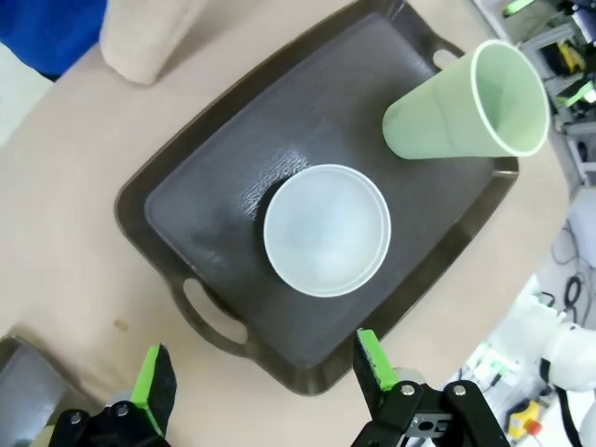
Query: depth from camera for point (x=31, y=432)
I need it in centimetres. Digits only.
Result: 28.7
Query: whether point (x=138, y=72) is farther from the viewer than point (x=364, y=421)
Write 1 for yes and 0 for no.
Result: 0
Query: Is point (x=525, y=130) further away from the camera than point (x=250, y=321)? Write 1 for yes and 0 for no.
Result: 0
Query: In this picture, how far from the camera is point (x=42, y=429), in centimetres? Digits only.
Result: 28.9
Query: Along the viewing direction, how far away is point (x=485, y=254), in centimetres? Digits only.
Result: 39.2
